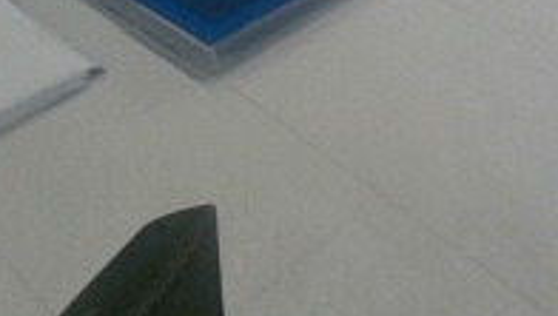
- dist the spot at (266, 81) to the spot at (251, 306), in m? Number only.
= 0.092
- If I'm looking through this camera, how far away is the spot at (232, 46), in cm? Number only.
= 23.0
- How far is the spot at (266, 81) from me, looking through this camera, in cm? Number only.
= 22.8
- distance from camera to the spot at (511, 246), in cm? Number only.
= 17.2
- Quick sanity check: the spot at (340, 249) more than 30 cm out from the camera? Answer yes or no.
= no
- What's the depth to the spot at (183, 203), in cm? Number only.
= 19.2
